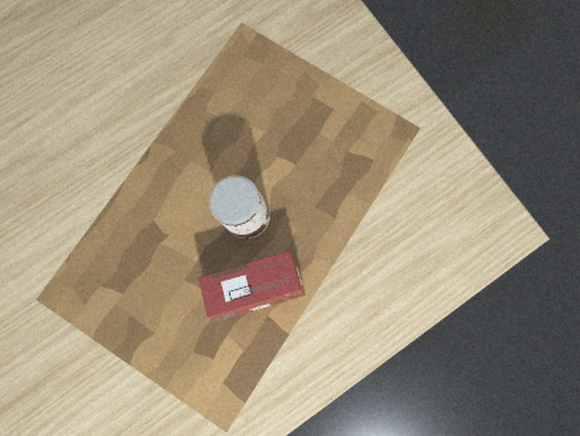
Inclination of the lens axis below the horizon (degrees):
78
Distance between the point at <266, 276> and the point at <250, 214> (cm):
8.6
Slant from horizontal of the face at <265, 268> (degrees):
0
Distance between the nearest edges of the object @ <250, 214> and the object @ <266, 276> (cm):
4.6
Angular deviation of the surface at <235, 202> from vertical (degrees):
90
